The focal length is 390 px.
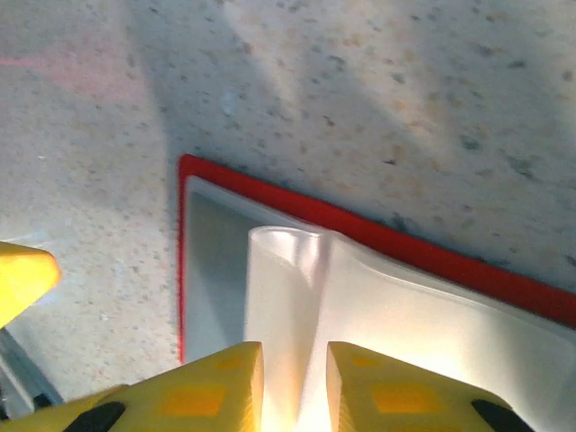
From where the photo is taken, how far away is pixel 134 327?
22.5 centimetres

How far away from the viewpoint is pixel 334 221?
0.112m

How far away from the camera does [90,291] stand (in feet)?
0.847

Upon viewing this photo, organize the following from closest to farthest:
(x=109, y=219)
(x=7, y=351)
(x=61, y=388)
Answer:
1. (x=109, y=219)
2. (x=61, y=388)
3. (x=7, y=351)

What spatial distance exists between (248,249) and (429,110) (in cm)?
7.5

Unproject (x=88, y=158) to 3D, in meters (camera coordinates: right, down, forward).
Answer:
(-0.112, -0.032, 0.216)

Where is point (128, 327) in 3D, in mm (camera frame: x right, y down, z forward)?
(-95, 67, 231)

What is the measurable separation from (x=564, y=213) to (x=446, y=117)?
0.032 m

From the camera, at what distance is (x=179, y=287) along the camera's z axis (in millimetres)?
178

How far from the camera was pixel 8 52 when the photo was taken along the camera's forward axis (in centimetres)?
26.0

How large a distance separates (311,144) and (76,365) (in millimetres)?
308

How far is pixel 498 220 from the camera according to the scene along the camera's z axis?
0.087 metres

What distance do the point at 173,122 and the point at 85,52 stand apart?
0.078 metres

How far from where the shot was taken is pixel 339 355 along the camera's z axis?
0.080 meters

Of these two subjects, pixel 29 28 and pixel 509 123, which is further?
pixel 29 28

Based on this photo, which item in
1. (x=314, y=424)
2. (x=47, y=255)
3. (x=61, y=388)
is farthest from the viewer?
(x=61, y=388)

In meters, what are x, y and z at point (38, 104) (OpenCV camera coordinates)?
(-0.161, -0.072, 0.247)

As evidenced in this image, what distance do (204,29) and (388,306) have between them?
4.34 inches

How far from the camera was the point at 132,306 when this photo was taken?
0.220 m

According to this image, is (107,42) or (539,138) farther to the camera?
(107,42)

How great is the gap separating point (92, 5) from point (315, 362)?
18.4 centimetres

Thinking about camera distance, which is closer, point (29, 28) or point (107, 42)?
point (107, 42)

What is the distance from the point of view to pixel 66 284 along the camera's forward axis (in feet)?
0.941
